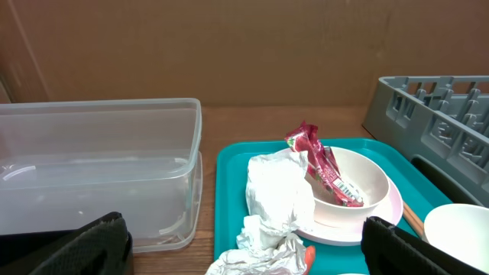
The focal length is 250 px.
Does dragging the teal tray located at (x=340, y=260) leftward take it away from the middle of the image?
no

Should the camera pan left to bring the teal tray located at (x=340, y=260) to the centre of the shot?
no

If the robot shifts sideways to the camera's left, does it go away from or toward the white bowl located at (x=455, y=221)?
away from

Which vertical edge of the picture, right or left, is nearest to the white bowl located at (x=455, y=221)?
right

